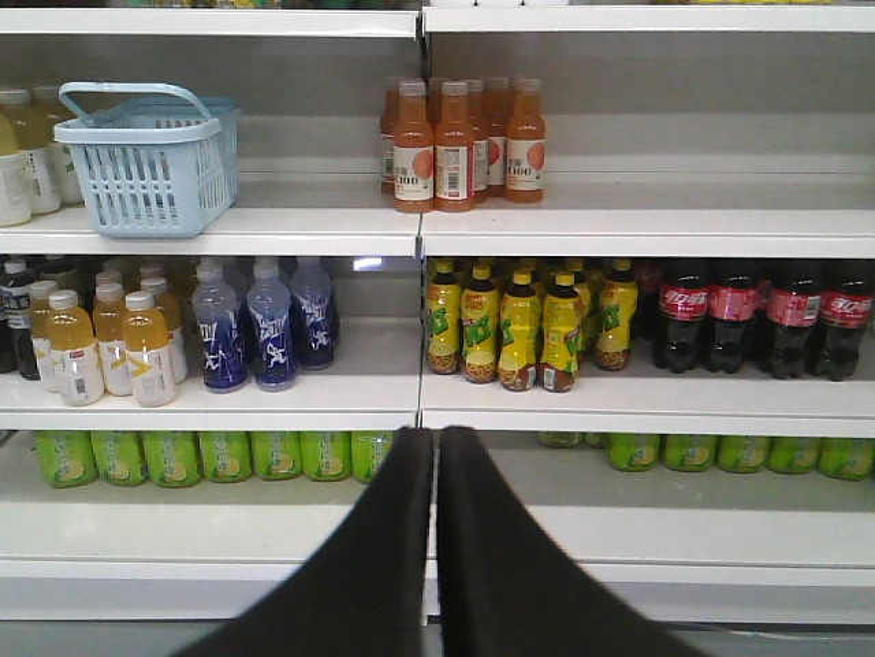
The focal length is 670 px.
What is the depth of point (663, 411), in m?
1.093
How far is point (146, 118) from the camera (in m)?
1.103
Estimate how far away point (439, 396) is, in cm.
113.5
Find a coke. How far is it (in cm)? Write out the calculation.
Position in the image: (685, 284)
Opposite edges: (660, 312), (703, 318)
Size in pixels = √((703 − 660)² + (318 − 312)²) = 43 px
Actual size ≈ 7.1 cm
Distance from the camera = focal length × actual size ÷ size in pixels = 670 × 7.1 ÷ 43 = 110.6 cm
